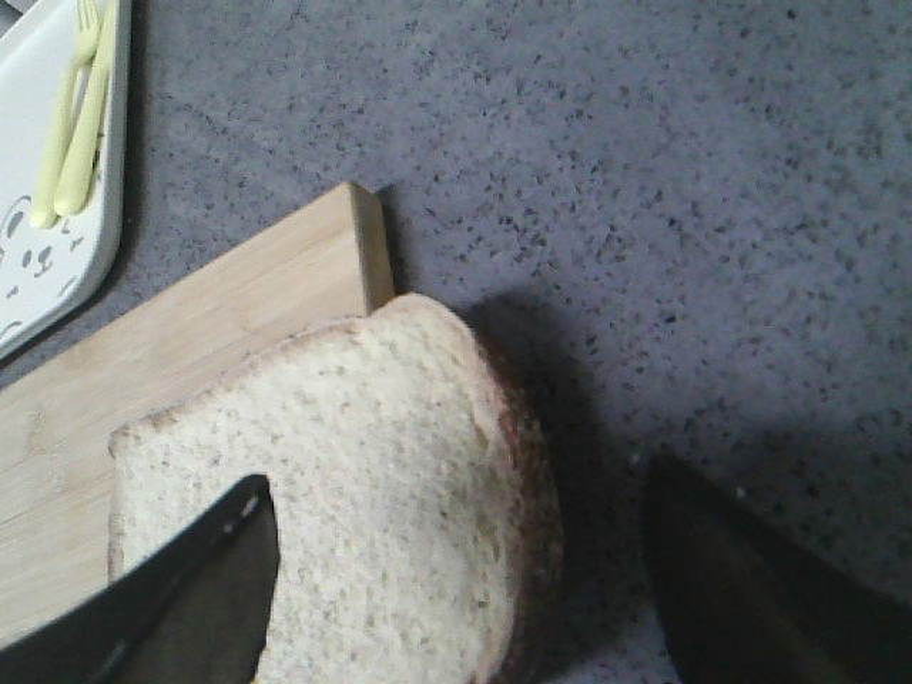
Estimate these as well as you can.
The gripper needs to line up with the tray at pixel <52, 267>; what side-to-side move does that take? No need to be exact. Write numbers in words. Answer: Left twenty-one centimetres.
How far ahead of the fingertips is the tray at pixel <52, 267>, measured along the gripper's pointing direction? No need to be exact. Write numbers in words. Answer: Twenty-four centimetres.
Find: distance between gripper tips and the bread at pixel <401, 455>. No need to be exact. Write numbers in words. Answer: Five centimetres.
